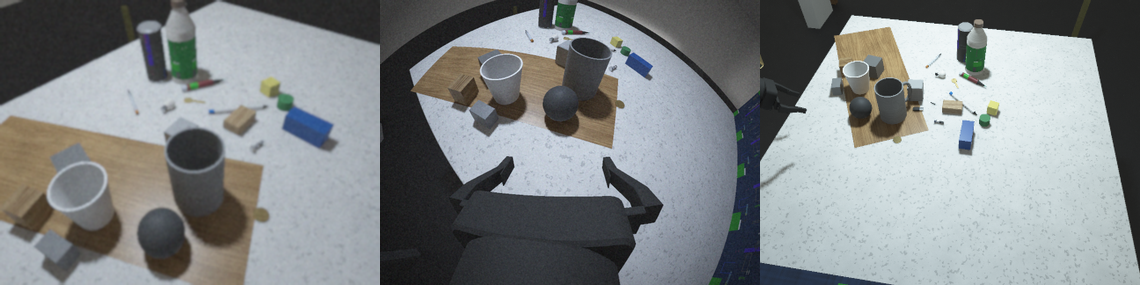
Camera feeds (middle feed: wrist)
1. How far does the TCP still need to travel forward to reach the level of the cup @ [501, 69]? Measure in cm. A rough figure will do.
I'd say 20 cm.
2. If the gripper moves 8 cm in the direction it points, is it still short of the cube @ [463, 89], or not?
Yes
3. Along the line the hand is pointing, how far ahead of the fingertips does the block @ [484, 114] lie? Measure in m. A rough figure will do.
Looks like 0.12 m.
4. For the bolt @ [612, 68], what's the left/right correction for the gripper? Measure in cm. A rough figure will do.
I'd say 13 cm to the right.
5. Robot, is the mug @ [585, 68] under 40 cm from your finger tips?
Yes
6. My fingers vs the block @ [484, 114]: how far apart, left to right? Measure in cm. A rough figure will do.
For the block @ [484, 114]: 14 cm to the left.
